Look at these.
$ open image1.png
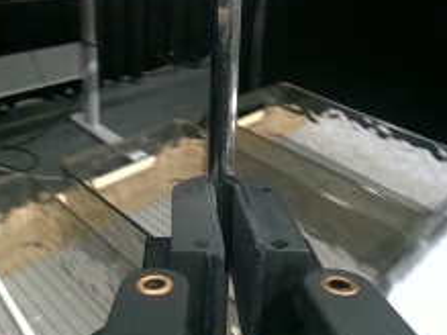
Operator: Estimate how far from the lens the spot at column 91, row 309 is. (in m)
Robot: 0.337 meters.
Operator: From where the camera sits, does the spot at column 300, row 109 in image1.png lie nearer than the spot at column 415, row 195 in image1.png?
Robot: Nope.
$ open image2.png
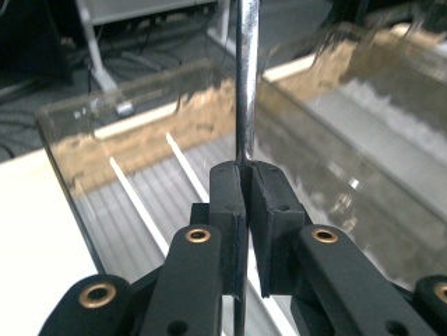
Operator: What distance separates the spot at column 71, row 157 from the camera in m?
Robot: 0.256 meters.
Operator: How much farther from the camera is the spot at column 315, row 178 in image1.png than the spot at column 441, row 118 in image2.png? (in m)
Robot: 0.111 meters.
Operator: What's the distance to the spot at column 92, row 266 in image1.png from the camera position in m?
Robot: 0.330 meters.
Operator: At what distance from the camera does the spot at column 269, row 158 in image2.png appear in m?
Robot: 0.260 meters.
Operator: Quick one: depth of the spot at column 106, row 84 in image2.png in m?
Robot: 1.392 meters.
